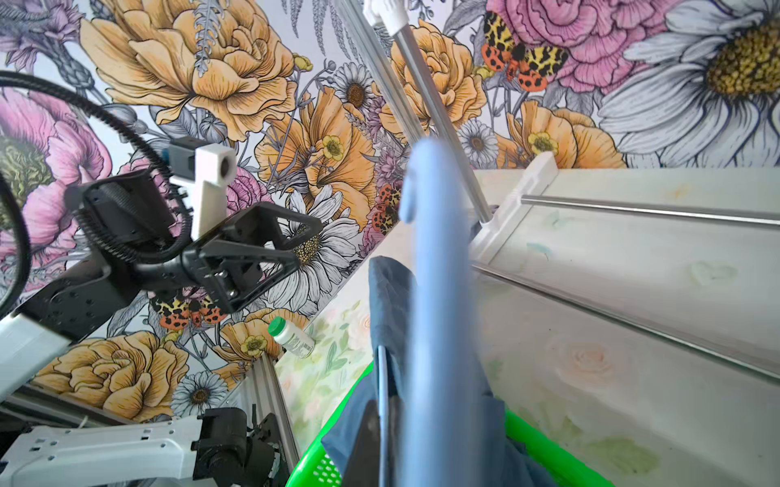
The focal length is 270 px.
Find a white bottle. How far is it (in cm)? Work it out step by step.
Location: (291, 337)
Edge pixels: (271, 322), (310, 353)
Apparent span = sqrt((310 - 271)**2 + (353 - 322)**2) = 50 px
Physical span ~ 11.0 cm
Distance = focal length * physical span / apparent span = 270 * 11.0 / 50 = 59.4 cm
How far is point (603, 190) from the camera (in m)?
0.459
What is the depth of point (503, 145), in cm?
64.2
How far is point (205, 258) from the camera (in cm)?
24.6
